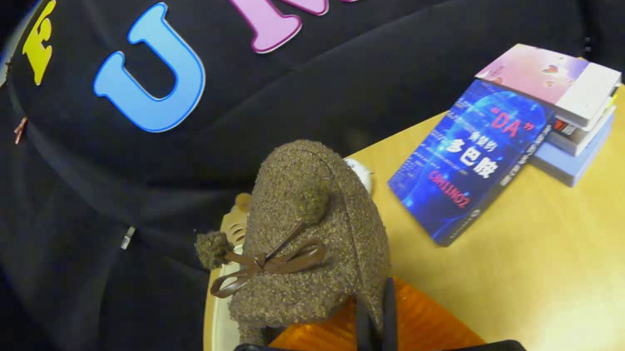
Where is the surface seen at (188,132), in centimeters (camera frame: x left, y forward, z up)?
(35.1, 69.7, 13.0)

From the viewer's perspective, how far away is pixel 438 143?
0.408 metres

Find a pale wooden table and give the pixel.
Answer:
[615,261]

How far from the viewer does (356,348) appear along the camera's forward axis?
7.5cm

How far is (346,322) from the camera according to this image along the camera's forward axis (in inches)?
3.67

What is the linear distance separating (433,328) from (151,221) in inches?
44.33

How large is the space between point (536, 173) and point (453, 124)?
0.555 ft

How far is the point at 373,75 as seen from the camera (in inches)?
22.26

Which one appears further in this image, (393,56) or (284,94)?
(284,94)

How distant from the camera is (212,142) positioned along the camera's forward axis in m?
0.722

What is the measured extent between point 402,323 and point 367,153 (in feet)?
1.841

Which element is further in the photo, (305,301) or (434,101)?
(434,101)

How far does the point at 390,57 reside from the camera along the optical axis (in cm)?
53.4

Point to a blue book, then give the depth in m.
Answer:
(473,163), 0.337 m

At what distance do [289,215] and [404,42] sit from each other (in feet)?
1.815

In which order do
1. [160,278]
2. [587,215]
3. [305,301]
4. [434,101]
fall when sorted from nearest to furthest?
1. [305,301]
2. [587,215]
3. [434,101]
4. [160,278]

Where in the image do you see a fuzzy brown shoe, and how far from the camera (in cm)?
(306, 237), 11.9 cm

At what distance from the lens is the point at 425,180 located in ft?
1.312

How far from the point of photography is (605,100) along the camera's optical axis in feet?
0.659

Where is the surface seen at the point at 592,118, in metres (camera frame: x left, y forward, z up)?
(-0.365, 0.211, 0.092)
